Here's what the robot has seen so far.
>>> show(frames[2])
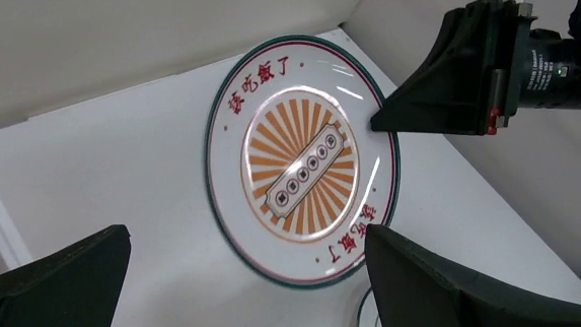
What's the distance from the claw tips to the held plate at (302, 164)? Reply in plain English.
About 15.2 cm from the held plate at (302, 164).

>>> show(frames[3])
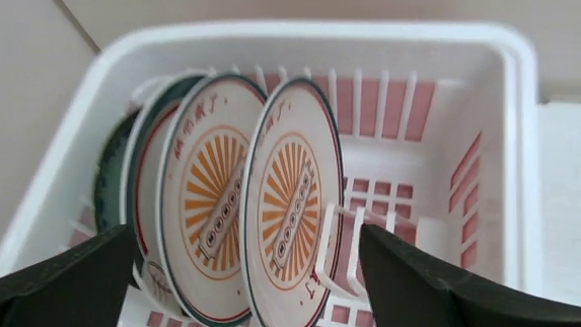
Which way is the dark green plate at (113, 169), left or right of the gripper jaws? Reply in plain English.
Left, no doubt.

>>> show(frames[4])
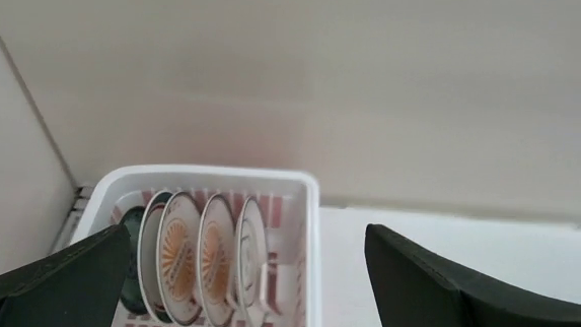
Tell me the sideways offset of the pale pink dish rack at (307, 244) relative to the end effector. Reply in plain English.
Best guess: 6.8 cm to the right.

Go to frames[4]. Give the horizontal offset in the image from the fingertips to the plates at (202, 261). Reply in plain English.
Looks like 6.4 cm to the left.

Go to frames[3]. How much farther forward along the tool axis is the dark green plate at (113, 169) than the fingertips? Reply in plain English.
Approx. 8.6 cm.

